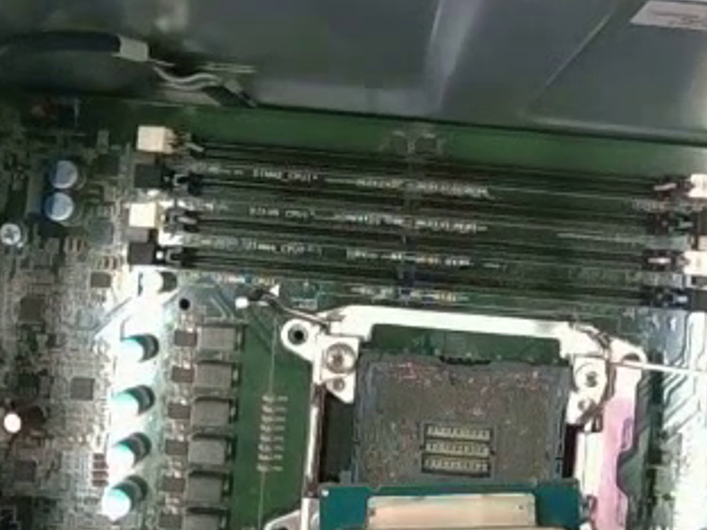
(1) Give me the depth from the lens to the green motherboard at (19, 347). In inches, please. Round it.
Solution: It's roughly 10in from the lens.
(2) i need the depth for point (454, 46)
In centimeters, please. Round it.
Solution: 18cm from the camera.
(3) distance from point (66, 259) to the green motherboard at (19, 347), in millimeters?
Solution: Just about 28mm.
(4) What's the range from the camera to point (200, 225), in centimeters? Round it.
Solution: Depth: 25cm.
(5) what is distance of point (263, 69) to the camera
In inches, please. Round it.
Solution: The depth is 9in.
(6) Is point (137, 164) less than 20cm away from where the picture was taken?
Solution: no
